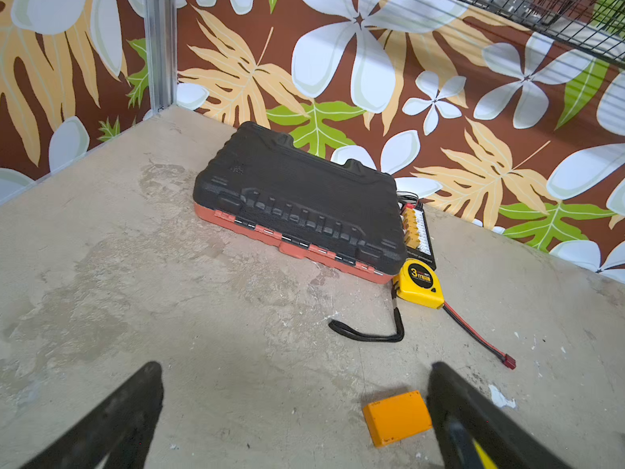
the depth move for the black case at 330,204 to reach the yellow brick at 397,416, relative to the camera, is closer
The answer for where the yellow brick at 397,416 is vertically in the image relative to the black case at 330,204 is down.
